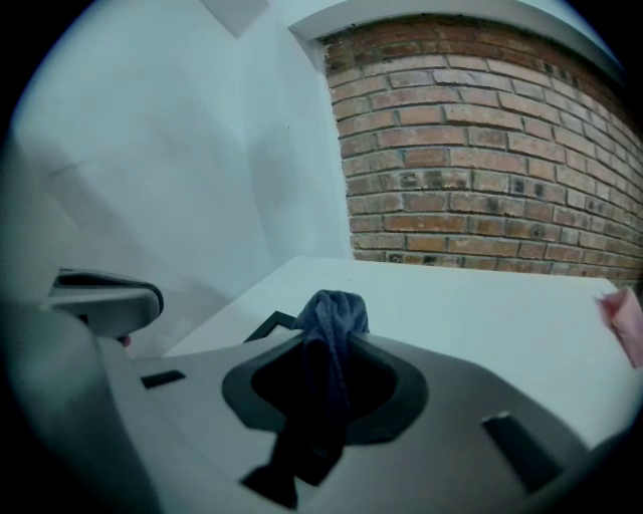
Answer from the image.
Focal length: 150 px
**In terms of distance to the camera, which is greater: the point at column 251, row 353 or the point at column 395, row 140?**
The point at column 395, row 140

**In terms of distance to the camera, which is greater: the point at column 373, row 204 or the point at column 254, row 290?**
The point at column 373, row 204

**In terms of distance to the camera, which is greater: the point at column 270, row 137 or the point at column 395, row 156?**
The point at column 395, row 156

